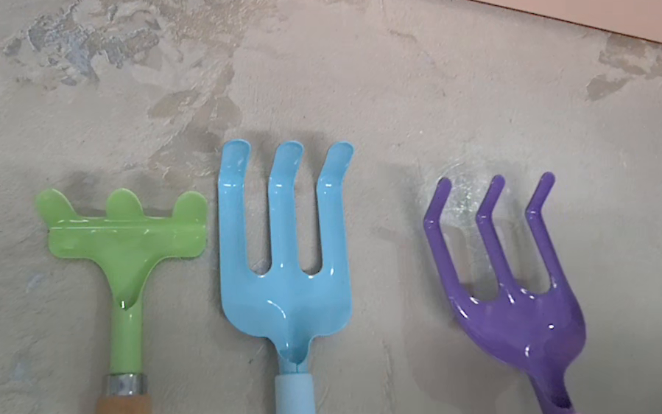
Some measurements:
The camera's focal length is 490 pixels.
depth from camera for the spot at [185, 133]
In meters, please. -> 0.254
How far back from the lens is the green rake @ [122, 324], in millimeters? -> 201
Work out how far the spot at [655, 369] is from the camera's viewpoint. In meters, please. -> 0.284
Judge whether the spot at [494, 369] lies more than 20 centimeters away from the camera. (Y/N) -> Y
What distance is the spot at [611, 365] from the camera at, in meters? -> 0.277
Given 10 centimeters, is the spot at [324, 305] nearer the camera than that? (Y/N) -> N
